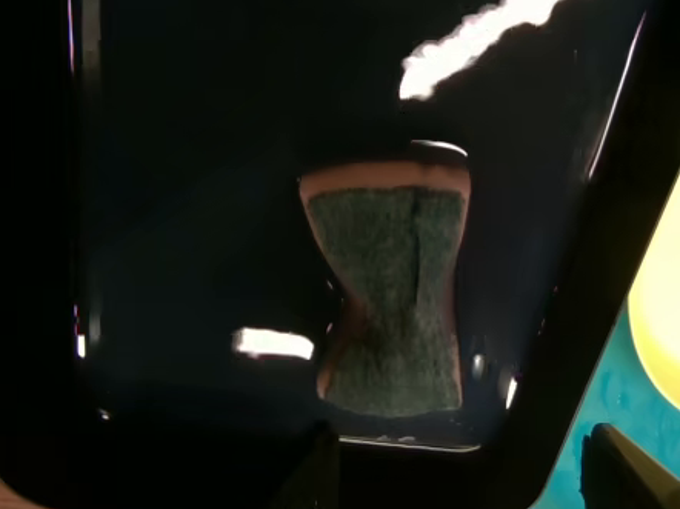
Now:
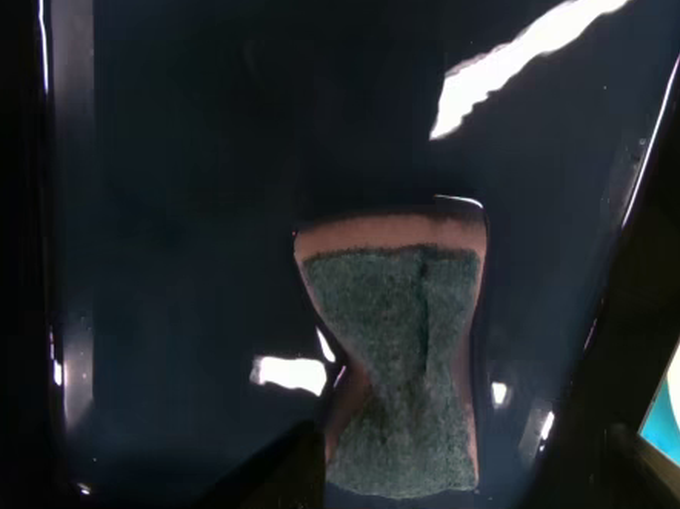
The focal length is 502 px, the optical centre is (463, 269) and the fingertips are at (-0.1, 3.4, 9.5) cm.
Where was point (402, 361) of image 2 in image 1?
[396, 290]
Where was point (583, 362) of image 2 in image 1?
[553, 302]
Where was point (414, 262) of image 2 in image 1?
[407, 200]
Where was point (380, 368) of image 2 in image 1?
[376, 298]
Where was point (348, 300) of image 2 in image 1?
[348, 235]
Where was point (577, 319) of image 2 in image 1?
[550, 261]
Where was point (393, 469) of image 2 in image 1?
[387, 390]
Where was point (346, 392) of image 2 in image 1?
[344, 323]
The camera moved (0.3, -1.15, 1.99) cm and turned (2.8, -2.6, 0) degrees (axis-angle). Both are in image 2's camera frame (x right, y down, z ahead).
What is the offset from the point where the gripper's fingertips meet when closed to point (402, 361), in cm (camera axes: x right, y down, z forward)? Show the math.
Same point in image 1: (396, 290)
Lens distortion: small
With the camera's turn undone = (396, 290) rotated by (-2.8, 2.6, 0) degrees = (419, 314)
Parallax in y = 314 - 361 = -47 px
Pixels from centre = 314 - 269 = 45 px
Depth = (focal length * move down - pixels from centre * move ahead) / parallax = (502 * (-1.15) - 45 * 1.99) / (-47) = (-577.3 - 89.55) / (-47) = -666.85 / (-47) = 14.2 cm
Right of the camera = (x - centre x) * depth / focal length = (402 - 463) * 14.2 / 502 = -1.7 cm
Down from the camera = (y - centre y) * depth / focal length = (361 - 269) * 14.2 / 502 = 2.6 cm
Offset = (right, down, depth) - fingertips = (-1.7, 2.6, 14.2) - (-0.1, 3.4, 9.5) = (-1.6, -0.8, 4.7) cm
Would closing now pinch that exact spot? no
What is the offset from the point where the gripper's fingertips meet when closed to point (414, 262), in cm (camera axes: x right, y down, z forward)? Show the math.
Same point in image 1: (407, 200)
Lens distortion: small
With the camera's turn undone = (407, 200) rotated by (-2.8, 2.6, 0) degrees = (430, 225)
Parallax in y = 225 - 262 = -37 px
Pixels from centre = 225 - 269 = -44 px
Depth = (focal length * move down - pixels from centre * move ahead) / parallax = (502 * (-1.15) - (-44) * 1.99) / (-37) = (-577.3 - (-87.56)) / (-37) = -489.74 / (-37) = 13.2 cm
Right of the camera = (x - centre x) * depth / focal length = (414 - 463) * 13.2 / 502 = -1.3 cm
Down from the camera = (y - centre y) * depth / focal length = (262 - 269) * 13.2 / 502 = -0.2 cm
Offset = (right, down, depth) - fingertips = (-1.3, -0.2, 13.2) - (-0.1, 3.4, 9.5) = (-1.2, -3.6, 3.7) cm
Would closing now pinch that exact spot? no
